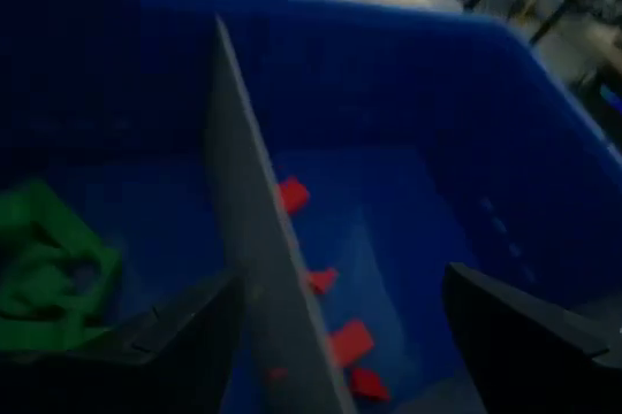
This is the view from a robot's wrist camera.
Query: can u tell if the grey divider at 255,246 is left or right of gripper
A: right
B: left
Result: B
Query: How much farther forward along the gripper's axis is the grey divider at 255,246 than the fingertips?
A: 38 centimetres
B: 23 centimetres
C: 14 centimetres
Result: C
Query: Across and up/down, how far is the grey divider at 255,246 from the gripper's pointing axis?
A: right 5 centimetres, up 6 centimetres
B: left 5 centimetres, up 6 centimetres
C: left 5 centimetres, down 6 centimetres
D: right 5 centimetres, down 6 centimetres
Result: C
